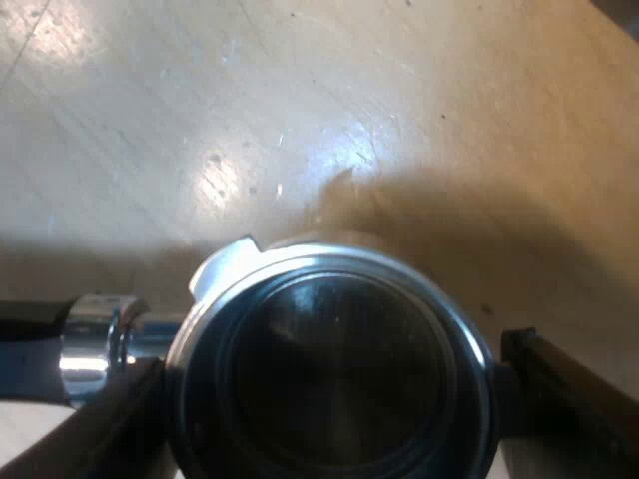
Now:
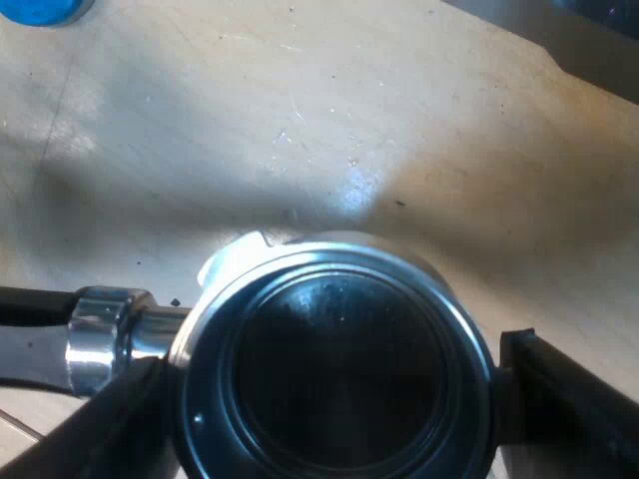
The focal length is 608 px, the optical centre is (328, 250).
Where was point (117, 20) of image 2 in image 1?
out of view
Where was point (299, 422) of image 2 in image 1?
moved
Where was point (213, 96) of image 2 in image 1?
[255, 98]
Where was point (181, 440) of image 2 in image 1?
on the gripper
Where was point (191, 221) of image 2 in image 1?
[183, 262]
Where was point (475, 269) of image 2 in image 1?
hidden
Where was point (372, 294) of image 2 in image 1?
moved
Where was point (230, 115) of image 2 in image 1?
[274, 132]
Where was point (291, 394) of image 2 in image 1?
moved
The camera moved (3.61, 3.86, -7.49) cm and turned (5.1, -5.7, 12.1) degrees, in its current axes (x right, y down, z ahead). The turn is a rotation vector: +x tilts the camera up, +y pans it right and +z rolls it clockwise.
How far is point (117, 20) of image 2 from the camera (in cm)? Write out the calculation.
In image 1: out of view, so can't triangulate
Estimated depth ≈ 24.7 cm
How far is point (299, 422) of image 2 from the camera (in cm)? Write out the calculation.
In image 1: it moved, so can't triangulate
Estimated depth ≈ 12.7 cm
